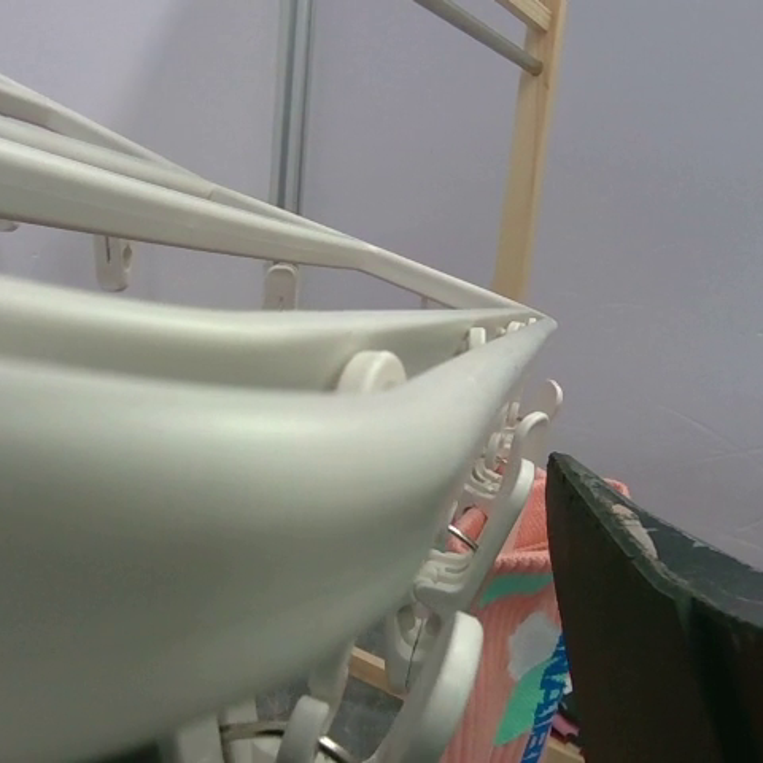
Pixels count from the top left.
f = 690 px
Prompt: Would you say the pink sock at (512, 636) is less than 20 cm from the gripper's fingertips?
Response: Yes

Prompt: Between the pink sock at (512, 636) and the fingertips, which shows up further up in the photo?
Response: The fingertips

